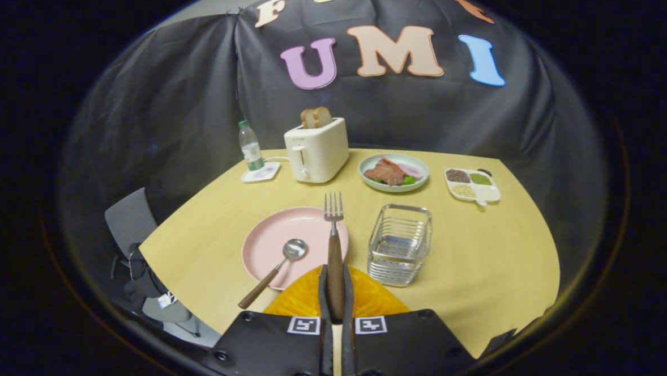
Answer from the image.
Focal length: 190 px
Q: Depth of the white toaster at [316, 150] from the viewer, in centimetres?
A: 48.1 centimetres
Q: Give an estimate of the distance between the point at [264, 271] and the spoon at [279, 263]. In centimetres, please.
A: 3.5 centimetres
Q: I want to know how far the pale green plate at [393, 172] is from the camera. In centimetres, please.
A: 47.3 centimetres
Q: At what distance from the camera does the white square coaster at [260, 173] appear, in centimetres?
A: 64.5 centimetres
